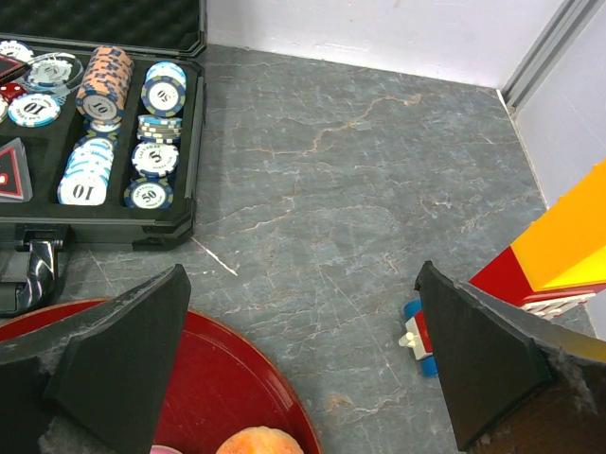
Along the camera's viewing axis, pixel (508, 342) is 8.4 cm out.
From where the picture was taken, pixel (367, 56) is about 56.7 cm away.
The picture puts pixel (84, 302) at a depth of 30.7 cm.
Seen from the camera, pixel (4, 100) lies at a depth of 35.8 cm.
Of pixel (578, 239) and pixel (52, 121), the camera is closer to pixel (578, 239).
